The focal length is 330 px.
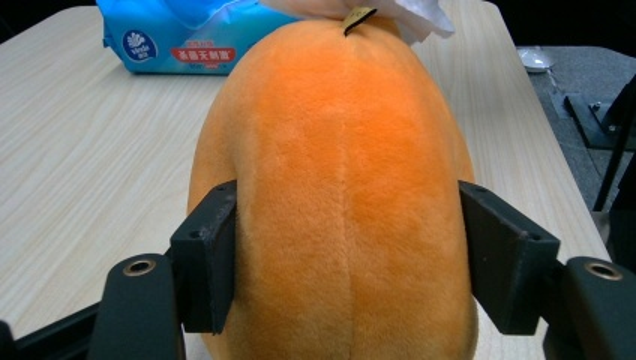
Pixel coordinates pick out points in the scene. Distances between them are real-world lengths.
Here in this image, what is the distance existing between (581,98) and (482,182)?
1.40 m

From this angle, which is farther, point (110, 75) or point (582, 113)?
point (582, 113)

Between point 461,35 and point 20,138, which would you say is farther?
point 461,35

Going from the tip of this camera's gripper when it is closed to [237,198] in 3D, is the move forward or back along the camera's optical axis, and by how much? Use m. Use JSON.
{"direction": "back", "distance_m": 0.034}

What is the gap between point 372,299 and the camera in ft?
0.21

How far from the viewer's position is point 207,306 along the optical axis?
66 mm

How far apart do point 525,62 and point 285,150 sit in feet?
5.44

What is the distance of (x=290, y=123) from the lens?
7.4cm

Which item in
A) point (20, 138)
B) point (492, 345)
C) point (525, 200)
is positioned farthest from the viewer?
point (20, 138)

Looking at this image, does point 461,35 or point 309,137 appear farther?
point 461,35

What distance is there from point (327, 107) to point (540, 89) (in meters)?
1.56

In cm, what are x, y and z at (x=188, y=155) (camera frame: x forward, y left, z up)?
(23.8, 9.5, 1.8)

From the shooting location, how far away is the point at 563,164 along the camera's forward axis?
0.21 metres

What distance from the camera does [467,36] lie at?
12.83 inches

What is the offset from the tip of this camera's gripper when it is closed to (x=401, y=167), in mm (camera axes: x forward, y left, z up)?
(-43, -8, 10)

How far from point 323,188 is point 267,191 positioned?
12 millimetres

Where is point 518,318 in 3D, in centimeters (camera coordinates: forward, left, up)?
(6.8, -4.2, -2.9)

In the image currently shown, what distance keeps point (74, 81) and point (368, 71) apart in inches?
14.47

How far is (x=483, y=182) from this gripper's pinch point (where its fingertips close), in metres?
0.13

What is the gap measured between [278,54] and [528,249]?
0.07m

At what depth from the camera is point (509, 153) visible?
0.706 feet

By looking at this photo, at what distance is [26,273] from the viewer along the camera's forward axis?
0.18 meters

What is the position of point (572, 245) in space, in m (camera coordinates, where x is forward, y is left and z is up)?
(0.168, -0.133, -0.034)

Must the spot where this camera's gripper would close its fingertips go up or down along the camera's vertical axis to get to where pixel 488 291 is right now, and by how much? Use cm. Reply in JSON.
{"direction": "down", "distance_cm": 1.8}

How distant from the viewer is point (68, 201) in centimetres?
21.8

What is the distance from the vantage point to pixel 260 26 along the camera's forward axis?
26.5cm

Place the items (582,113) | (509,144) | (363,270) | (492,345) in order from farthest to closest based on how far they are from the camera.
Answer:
1. (582,113)
2. (509,144)
3. (492,345)
4. (363,270)
